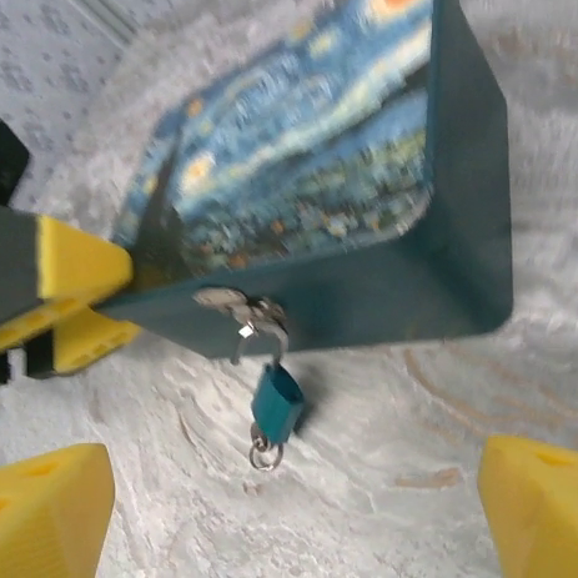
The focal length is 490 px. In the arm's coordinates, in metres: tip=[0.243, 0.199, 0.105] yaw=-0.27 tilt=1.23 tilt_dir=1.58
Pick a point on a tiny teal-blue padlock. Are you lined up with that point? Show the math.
Tiny teal-blue padlock: at (276, 400)
Spot straight below the gripper: (475, 536)
Gap right in the picture ≈ -0.058 m
Gap up in the picture ≈ 0.052 m
Picture right, in the arm's axes = (cos(yaw), sin(yaw)) = (cos(-0.27), sin(-0.27)) = (0.964, -0.267)
Picture up, in the arm's axes = (-sin(yaw), cos(yaw)) = (0.267, 0.964)
Move = gap right × picture right + gap up × picture up = -0.058 × (0.964, -0.267) + 0.052 × (0.267, 0.964) = (-0.042, 0.066) m
Target = tip + move = (0.243, 0.199) + (-0.042, 0.066) = (0.201, 0.265) m
Length of the move = √((-0.042)² + 0.066²) = 0.078 m
Lined up (within 0.02 m)? 0.078 ≥ 0.02, so no
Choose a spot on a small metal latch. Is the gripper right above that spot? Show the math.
Small metal latch: at (220, 301)
Spot straight below the gripper: (475, 536)
Gap right in the picture ≈ -0.052 m
Gap up in the picture ≈ 0.074 m
Picture right, in the arm's axes = (cos(yaw), sin(yaw)) = (cos(-0.27), sin(-0.27)) = (0.964, -0.267)
Picture up, in the arm's axes = (-sin(yaw), cos(yaw)) = (0.267, 0.964)
Move = gap right × picture right + gap up × picture up = -0.052 × (0.964, -0.267) + 0.074 × (0.267, 0.964) = (-0.030, 0.085) m
Target = tip + move = (0.243, 0.199) + (-0.030, 0.085) = (0.213, 0.284) m
Length of the move = √((-0.030)² + 0.085²) = 0.090 m
Lined up (within 0.02 m)? 0.090 ≥ 0.02, so no
